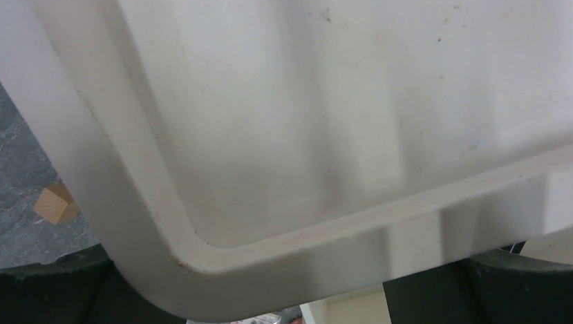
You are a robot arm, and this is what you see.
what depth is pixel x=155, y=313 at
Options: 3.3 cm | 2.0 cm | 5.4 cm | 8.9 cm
8.9 cm
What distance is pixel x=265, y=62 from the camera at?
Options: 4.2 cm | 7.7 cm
7.7 cm
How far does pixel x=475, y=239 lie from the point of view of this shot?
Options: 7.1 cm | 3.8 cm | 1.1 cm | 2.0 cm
7.1 cm
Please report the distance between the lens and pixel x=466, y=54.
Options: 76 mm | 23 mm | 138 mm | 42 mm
76 mm
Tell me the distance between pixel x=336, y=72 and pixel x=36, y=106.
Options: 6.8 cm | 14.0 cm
6.8 cm
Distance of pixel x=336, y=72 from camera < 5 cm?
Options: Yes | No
No
